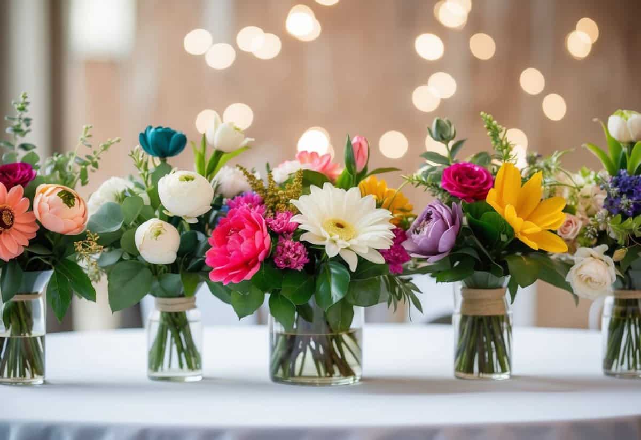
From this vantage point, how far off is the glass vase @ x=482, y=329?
About 1.36 m
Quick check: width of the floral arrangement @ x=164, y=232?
About 0.14 m
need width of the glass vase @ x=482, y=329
About 0.07 m
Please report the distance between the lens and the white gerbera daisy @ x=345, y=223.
About 1.25 m
